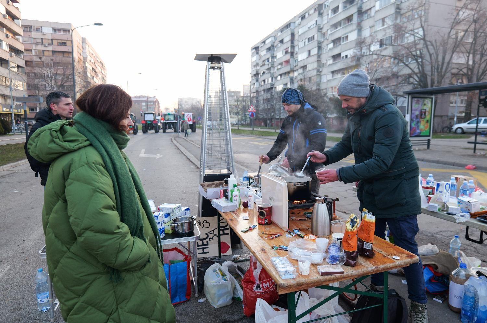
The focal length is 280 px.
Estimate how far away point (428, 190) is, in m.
3.217
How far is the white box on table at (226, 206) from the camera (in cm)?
289.1
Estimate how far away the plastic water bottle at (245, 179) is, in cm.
369.5
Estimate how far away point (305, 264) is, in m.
1.758
